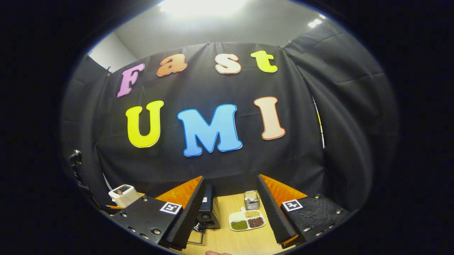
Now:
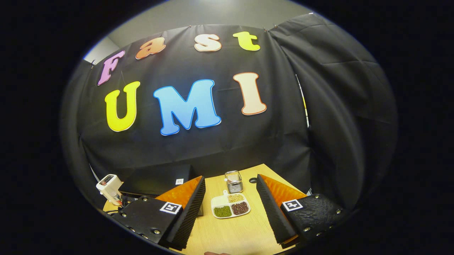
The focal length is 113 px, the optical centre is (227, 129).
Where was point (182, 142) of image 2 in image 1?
[205, 163]
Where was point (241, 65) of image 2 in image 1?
[261, 89]
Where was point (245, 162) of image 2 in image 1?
hidden
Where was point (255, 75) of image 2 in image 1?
[274, 100]
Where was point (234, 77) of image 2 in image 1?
[255, 102]
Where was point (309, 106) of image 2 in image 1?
[324, 127]
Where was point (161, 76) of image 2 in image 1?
[184, 97]
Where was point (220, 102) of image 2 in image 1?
[241, 127]
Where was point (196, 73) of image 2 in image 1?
[218, 96]
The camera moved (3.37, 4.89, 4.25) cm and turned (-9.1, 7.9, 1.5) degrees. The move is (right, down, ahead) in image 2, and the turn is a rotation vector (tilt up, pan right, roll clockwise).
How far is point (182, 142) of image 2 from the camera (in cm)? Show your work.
Match in image 1: (205, 163)
Lens distortion: too large to triangulate
Depth ≈ 58.9 cm
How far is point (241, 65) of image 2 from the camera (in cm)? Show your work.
Match in image 1: (261, 89)
Lens distortion: too large to triangulate
Depth ≈ 60.1 cm
